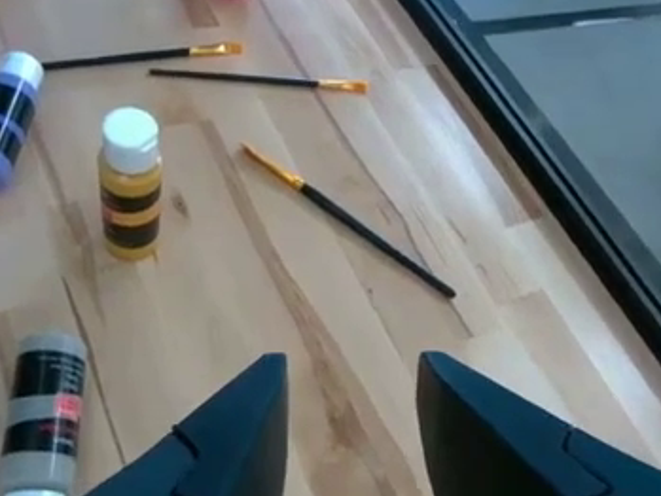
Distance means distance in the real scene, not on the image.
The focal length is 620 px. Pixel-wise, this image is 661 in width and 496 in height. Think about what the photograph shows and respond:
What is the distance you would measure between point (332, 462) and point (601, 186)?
172.9 cm

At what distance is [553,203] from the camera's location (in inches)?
19.31

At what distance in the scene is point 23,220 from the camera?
1.212 feet

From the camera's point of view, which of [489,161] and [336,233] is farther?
[489,161]

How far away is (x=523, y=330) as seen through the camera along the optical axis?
1.387ft

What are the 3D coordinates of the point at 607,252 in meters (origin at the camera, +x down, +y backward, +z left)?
(0.004, -0.463, -0.204)

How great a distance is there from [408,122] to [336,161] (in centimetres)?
8.3

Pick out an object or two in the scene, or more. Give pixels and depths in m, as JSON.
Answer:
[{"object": "wooden bench", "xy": [330, 349], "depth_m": 0.376}, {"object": "dark bottle", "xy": [48, 419], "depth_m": 0.280}]

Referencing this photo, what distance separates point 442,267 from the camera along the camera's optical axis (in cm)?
43.3

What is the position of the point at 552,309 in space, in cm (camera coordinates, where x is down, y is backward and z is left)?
(4.4, -43.9, -15.6)

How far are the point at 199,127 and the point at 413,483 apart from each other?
28.1 cm

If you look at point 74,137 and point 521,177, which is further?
point 521,177

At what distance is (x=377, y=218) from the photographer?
0.444m

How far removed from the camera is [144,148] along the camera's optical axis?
0.304 m

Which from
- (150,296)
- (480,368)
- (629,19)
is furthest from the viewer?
(629,19)

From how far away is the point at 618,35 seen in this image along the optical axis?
232.7cm

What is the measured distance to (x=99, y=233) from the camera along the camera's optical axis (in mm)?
378

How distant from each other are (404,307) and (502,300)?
7.6 cm
